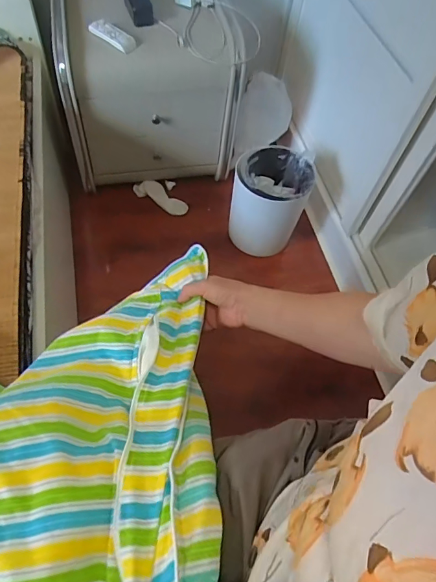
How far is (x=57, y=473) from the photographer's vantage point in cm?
41.1

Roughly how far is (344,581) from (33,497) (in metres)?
0.292

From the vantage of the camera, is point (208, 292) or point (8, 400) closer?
point (8, 400)

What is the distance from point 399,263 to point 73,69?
1.107 metres

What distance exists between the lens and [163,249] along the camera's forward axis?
1.387 metres

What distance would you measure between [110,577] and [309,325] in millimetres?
335

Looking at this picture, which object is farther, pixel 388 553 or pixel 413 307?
pixel 413 307

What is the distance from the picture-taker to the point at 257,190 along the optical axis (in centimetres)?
108.7

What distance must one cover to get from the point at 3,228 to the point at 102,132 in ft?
1.679

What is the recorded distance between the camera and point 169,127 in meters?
1.201

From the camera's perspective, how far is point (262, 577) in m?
0.363

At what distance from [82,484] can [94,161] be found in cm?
104.2

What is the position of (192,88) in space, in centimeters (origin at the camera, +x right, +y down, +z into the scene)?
(-7.0, -55.3, 112.9)

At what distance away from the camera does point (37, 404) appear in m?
0.460

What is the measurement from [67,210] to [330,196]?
0.807 meters

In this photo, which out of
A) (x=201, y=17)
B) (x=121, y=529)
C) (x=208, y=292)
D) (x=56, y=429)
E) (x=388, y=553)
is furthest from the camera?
(x=201, y=17)

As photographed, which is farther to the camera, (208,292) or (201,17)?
(201,17)

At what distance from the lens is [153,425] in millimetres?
466

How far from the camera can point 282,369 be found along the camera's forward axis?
1110 millimetres

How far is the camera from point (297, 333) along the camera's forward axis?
1.722 feet

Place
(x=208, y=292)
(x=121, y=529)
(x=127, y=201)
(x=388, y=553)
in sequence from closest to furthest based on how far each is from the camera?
(x=388, y=553), (x=121, y=529), (x=208, y=292), (x=127, y=201)

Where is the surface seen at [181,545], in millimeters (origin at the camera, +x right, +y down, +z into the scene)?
(-33, 231, 379)

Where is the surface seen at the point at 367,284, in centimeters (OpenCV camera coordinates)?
(43.8, -1.9, 124.6)
